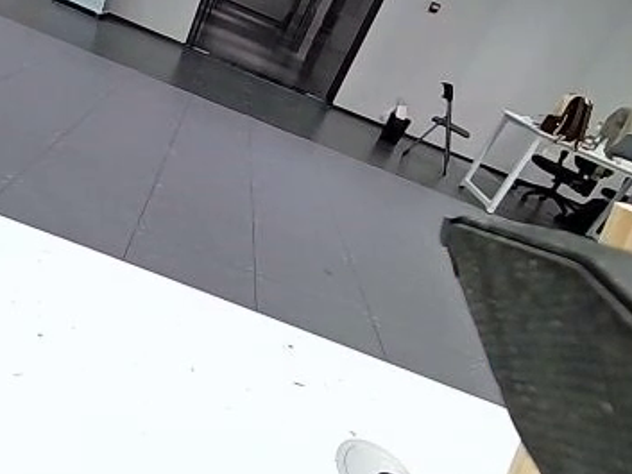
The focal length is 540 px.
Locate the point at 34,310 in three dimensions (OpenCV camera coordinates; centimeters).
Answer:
(-19.7, 5.2, 35.5)

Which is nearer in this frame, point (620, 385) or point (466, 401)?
point (620, 385)

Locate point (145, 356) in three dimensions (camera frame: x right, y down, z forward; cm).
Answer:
(-12.0, 8.5, 37.2)

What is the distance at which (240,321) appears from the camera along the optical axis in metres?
0.469

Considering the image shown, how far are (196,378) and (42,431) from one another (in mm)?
119

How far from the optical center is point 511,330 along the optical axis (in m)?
0.085

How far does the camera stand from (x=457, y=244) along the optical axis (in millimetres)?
97

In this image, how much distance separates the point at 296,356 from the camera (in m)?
0.464

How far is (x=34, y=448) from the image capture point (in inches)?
10.65

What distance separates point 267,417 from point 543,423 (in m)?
0.326

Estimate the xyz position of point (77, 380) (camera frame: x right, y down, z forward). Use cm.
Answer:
(-14.9, 9.1, 32.4)

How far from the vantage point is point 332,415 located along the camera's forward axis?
1.376 ft

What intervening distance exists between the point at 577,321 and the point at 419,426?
42.0 cm

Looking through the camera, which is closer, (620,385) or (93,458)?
(620,385)

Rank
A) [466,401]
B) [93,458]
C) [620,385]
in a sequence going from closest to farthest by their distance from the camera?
[620,385] < [93,458] < [466,401]

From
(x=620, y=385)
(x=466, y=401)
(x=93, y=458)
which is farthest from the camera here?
(x=466, y=401)

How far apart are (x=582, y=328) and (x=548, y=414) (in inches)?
0.55

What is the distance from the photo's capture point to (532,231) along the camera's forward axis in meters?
0.083

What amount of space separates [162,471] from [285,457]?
0.089 meters

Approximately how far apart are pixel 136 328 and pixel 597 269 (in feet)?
1.205

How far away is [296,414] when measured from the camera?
0.401 metres

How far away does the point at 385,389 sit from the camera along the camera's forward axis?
48.9 centimetres
